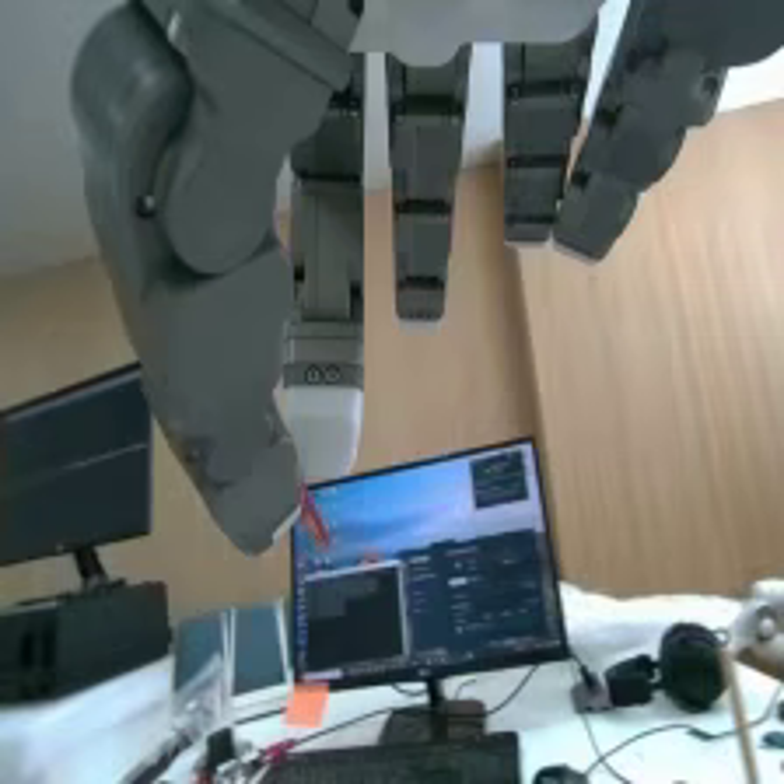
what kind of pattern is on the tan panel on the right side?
It has a light wood-grain pattern with fine streaks.
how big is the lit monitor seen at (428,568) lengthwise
Approx. 53.2 cm
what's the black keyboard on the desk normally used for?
It's used for typing and entering commands into a computer.
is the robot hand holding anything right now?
There's a small red object at the tip of the thumb, but it's not clear whether the hand is actually gripping it.
